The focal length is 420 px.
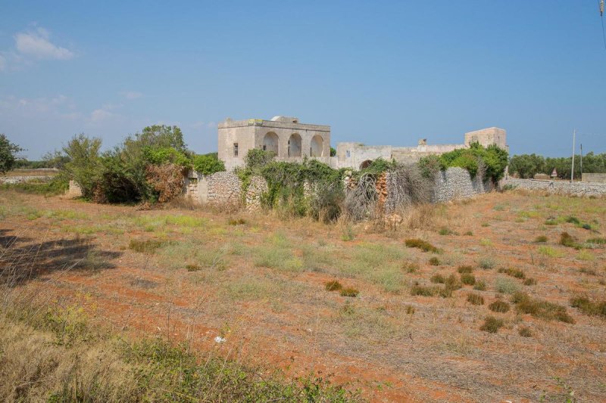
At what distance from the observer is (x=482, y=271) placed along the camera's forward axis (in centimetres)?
961

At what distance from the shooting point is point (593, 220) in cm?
1716

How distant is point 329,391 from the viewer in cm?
371

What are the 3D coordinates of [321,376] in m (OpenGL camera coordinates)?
(0.20, -1.87, -4.47)

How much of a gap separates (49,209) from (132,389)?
57.8 ft

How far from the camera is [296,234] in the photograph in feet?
44.8

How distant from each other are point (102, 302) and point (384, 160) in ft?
40.2

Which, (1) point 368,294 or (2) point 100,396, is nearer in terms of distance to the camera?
(2) point 100,396

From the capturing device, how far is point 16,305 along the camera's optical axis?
4.68 metres

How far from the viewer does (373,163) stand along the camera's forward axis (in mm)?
16359

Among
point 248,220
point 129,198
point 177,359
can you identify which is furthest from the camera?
point 129,198

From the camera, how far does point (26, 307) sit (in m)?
4.72

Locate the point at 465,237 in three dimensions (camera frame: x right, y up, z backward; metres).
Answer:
(5.32, -1.19, -13.78)

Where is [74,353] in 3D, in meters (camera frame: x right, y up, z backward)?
(-2.03, -1.35, -3.74)

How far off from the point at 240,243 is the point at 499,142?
2327 centimetres

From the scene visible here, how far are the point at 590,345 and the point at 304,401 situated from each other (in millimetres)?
4499

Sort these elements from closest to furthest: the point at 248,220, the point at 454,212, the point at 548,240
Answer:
the point at 548,240, the point at 248,220, the point at 454,212

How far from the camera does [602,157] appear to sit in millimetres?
47781

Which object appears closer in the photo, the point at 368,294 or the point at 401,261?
the point at 368,294

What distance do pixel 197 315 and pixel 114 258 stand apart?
4419mm

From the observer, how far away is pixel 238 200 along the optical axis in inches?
770

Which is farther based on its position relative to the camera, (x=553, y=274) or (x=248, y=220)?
(x=248, y=220)

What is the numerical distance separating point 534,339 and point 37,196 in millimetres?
27978
